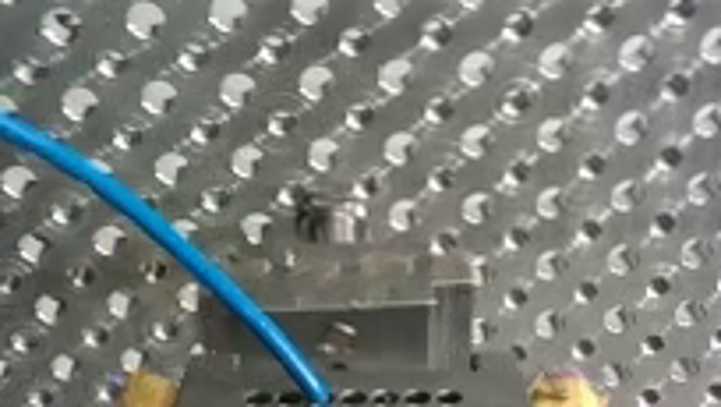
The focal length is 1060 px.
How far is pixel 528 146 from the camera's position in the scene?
28.3 cm

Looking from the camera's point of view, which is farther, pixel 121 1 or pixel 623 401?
pixel 623 401

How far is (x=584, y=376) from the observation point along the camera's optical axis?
0.321 metres

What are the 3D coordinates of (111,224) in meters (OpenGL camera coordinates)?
(-0.068, -0.006, -0.287)

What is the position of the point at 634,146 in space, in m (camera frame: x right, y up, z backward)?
(0.073, 0.015, -0.285)

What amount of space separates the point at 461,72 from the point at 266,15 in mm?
51

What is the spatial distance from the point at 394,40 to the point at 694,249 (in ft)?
0.350

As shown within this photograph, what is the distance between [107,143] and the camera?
0.906 ft

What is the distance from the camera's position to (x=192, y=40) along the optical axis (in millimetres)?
265

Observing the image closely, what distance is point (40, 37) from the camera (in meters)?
0.262

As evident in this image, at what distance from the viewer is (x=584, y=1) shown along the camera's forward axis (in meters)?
0.266

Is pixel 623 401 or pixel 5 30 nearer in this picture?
pixel 5 30

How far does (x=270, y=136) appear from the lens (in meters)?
0.277

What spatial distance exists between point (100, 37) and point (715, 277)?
0.182m

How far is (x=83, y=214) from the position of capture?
0.285m

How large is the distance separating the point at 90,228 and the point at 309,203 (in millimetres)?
60
